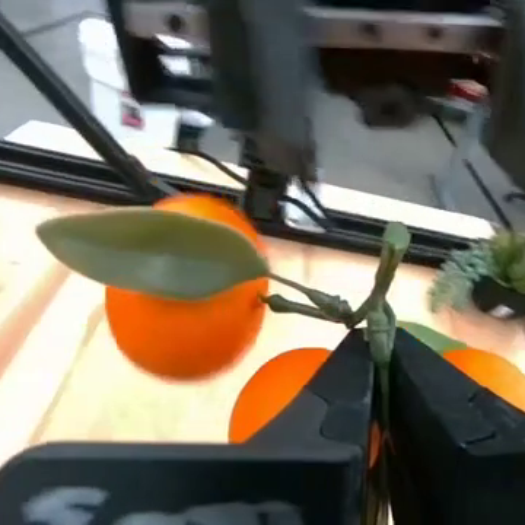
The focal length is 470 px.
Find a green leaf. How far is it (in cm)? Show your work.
Location: (156, 253)
Opposite edges: (144, 291), (160, 210)
Size in the image = √((160 - 144)² + (291 - 210)²) = 83 px
Real size ≈ 1.8 cm
Distance = focal length · real size / size in the image = 470 · 1.8 / 83 = 10.2 cm
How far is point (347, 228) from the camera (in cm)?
63.6
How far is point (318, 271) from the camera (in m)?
0.567
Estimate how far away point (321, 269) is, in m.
0.574
